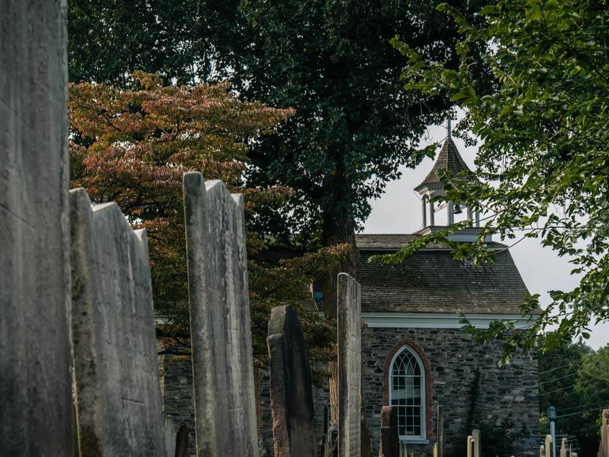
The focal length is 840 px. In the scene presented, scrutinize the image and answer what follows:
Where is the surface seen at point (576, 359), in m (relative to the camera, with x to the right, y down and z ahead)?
(17.85, 8.59, 54.95)

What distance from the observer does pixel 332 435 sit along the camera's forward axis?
1663cm

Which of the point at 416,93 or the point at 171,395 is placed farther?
the point at 171,395

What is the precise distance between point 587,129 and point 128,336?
19.0ft

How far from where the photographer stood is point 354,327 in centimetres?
860

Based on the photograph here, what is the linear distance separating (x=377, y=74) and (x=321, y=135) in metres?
2.26

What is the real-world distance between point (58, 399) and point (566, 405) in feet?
156

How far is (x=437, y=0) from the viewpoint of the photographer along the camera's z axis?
62.1 ft

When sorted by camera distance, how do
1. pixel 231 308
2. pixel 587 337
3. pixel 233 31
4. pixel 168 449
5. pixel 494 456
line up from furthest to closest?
pixel 494 456, pixel 233 31, pixel 168 449, pixel 587 337, pixel 231 308

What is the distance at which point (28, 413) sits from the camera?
2.98 m

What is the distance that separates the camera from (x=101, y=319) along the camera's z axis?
4116 mm

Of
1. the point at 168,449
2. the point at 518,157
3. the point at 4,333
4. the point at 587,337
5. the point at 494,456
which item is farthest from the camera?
the point at 494,456

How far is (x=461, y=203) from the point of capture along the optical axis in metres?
10.1

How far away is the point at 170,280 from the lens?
1435cm

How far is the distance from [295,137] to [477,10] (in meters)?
4.94

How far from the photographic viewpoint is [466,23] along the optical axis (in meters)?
9.28

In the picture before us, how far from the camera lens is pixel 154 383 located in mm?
4755

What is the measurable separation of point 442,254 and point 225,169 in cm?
1772

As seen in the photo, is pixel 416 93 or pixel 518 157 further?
pixel 416 93

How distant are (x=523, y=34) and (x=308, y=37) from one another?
11965 millimetres

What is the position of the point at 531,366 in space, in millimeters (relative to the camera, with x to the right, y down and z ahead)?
(7667, 4649, 28299)

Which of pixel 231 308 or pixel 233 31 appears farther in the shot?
pixel 233 31

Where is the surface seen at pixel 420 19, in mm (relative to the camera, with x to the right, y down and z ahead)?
(2649, -4763, 19160)
